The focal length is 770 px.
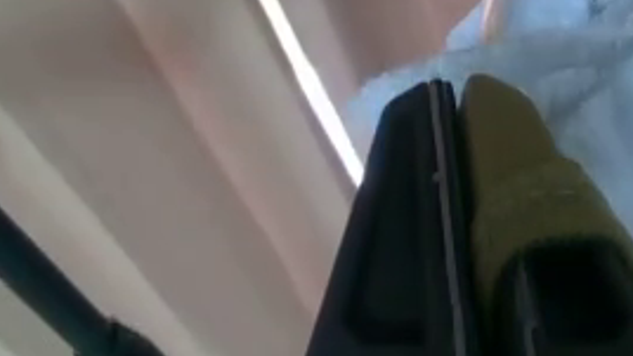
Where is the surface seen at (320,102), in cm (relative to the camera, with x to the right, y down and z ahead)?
(0.5, -6.3, 63.7)

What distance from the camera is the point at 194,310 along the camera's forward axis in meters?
0.807

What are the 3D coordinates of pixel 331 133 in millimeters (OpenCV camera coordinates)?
(15, -40, 672)

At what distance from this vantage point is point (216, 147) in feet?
2.158

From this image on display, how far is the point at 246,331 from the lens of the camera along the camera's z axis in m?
0.843

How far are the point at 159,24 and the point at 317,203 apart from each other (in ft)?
0.773

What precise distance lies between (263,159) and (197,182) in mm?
60

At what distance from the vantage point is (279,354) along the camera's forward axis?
2.887 ft

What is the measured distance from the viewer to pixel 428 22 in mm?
579

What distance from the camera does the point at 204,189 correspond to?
0.686m

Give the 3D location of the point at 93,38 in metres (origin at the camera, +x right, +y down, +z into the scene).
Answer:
(-0.160, -0.102, 0.572)

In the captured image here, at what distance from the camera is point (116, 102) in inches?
24.14

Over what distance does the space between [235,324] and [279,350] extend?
0.244 feet

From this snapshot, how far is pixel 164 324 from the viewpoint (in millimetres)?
816

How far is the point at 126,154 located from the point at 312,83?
0.548 ft

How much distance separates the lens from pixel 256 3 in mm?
571
